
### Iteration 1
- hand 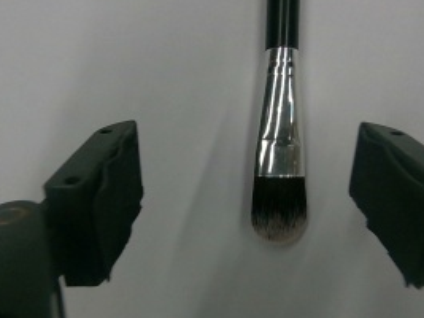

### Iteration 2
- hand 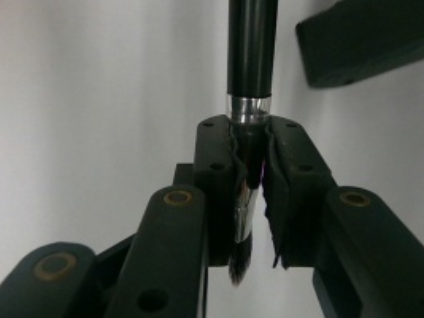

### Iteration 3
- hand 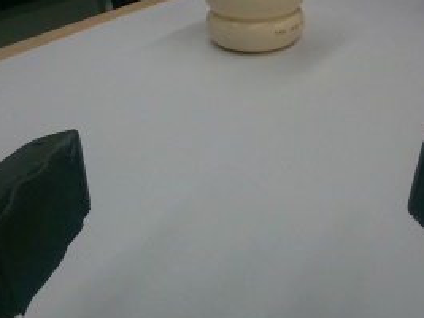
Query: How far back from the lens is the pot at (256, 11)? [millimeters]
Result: 317
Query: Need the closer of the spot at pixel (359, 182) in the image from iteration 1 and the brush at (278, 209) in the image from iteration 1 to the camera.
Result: spot at pixel (359, 182) in the image from iteration 1
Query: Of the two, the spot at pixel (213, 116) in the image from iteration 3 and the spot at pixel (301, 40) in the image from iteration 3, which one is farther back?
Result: spot at pixel (301, 40) in the image from iteration 3
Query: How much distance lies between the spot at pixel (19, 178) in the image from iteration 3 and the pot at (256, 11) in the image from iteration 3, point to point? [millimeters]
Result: 296
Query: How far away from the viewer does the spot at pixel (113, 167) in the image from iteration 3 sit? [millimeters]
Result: 232
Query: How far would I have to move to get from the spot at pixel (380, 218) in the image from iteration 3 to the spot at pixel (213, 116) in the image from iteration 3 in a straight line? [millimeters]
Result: 141
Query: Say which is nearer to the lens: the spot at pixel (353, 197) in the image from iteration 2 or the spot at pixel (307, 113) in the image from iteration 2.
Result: spot at pixel (353, 197) in the image from iteration 2
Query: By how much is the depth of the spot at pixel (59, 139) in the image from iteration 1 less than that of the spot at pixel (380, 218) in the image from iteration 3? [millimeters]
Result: 39
